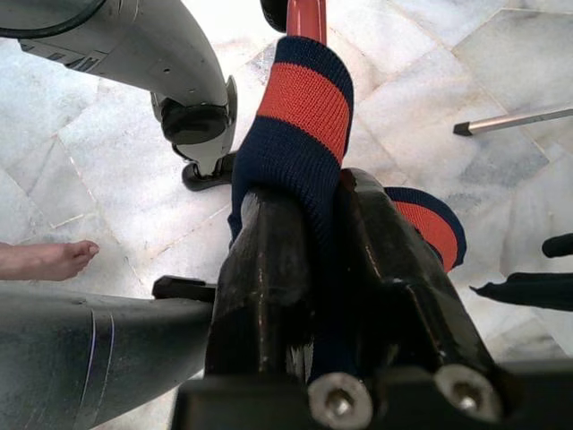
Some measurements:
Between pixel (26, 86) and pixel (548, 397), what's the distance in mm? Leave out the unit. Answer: 1086
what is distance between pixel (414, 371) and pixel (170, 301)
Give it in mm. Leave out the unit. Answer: 325
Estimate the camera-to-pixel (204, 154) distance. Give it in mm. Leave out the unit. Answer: 524
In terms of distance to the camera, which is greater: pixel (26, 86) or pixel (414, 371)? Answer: pixel (26, 86)
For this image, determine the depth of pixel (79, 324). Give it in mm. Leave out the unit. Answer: 219
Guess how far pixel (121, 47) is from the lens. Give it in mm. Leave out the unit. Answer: 269
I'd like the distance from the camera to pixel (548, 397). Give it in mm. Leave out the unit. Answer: 55
